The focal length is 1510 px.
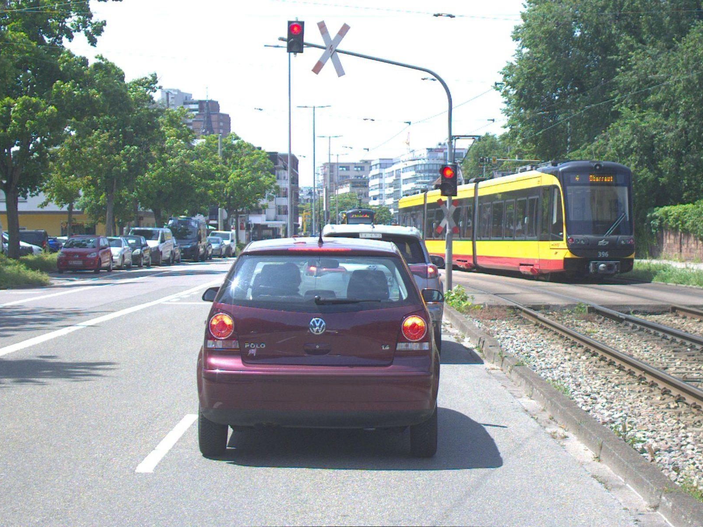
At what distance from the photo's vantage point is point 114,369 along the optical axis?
16.4 m

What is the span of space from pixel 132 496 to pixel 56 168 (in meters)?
48.4

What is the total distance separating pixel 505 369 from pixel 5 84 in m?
31.8

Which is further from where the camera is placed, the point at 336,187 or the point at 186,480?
the point at 336,187

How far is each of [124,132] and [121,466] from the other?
6045cm

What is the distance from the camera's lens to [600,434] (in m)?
10.9

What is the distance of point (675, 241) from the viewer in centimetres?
7227

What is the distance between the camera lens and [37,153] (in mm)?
55481

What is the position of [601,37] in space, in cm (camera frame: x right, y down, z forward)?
(1271, -1140, 7633)

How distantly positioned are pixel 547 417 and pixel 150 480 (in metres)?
4.63

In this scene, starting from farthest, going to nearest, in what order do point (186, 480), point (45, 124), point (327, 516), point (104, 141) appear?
point (104, 141) > point (45, 124) > point (186, 480) > point (327, 516)

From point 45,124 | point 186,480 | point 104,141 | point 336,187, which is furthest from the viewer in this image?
point 336,187

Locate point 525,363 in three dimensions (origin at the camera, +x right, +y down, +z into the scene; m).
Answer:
(1.91, 1.10, 16.56)

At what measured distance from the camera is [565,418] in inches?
502

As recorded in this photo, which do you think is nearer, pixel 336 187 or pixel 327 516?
pixel 327 516

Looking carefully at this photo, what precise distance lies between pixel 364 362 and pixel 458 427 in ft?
8.46

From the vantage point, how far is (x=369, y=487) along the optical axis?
908 cm

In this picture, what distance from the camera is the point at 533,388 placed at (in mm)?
15301

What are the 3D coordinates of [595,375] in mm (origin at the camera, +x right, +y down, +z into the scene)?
(2675, 1217, 16513)

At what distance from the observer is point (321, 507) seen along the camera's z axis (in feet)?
27.7

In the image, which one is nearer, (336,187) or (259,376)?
(259,376)

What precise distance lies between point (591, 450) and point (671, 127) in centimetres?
6287

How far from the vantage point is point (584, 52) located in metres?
77.0
